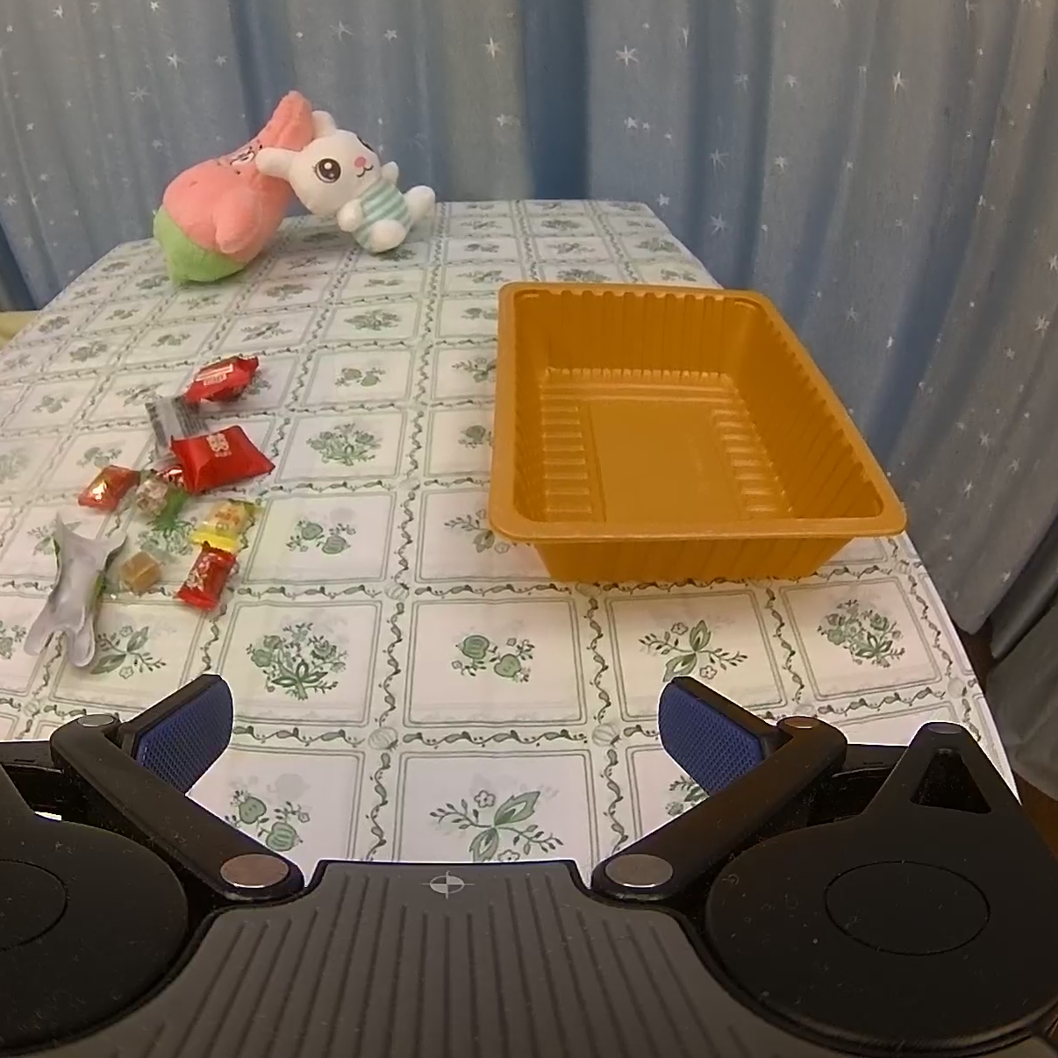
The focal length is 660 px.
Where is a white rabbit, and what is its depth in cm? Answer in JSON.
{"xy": [338, 176], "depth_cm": 63.3}
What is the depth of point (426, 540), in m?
0.381
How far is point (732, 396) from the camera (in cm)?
47.0
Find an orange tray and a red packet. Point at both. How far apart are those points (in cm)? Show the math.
Orange tray: pixel (668, 438), depth ≈ 43.6 cm
Red packet: pixel (220, 458), depth ≈ 41.5 cm
Offset across the image ≈ 30.3 cm
Depth offset = 43.6 − 41.5 = 2.1 cm
Total distance = √(offset across the image² + depth offset²) = √(30.3² + 2.1²) = 30.4 cm
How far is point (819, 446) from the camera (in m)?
0.352
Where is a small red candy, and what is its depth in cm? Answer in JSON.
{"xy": [225, 378], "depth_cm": 47.8}
